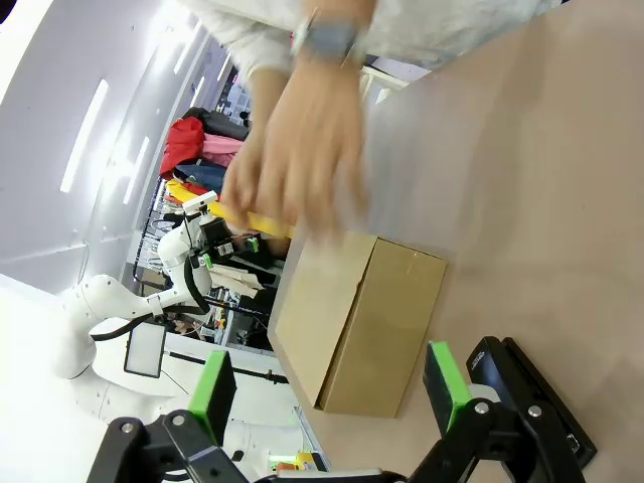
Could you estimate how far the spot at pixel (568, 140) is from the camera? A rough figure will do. about 24 centimeters
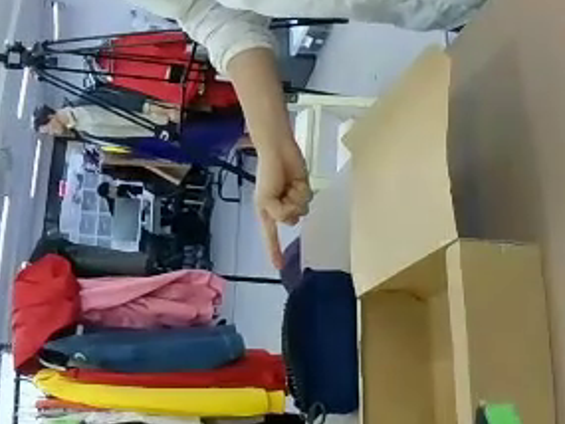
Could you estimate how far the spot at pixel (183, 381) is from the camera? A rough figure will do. about 212 centimeters
